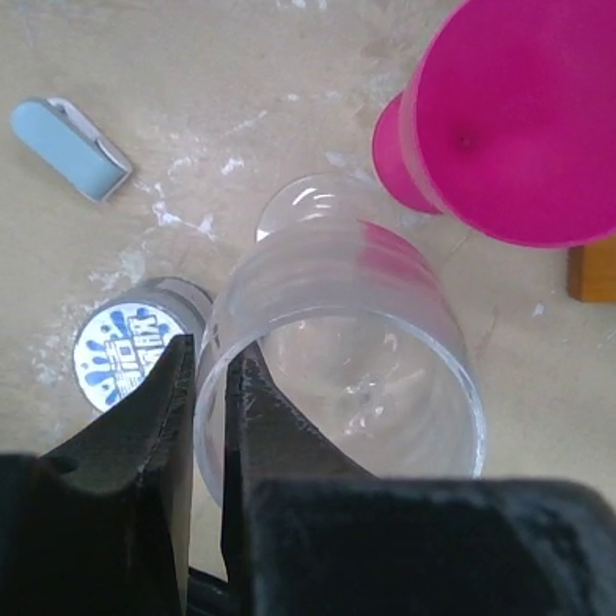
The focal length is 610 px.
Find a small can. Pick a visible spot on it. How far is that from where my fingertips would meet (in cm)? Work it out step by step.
Where the fingertips would meet: pixel (217, 347), depth ≈ 14.8 cm
Small can: pixel (126, 333), depth ≈ 29.3 cm
Forward = object depth - fingertip depth = 29.3 - 14.8 = 14.5 cm
Right of the fingertips ≈ -5.2 cm
Down from the fingertips ≈ 1.8 cm
Straight-line distance = √(forward² + right² + down²) = √(14.5² + (-5.2)² + 1.8²) = 15.5 cm
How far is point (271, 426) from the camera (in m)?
0.089
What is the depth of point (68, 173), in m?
0.323
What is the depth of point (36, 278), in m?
0.368
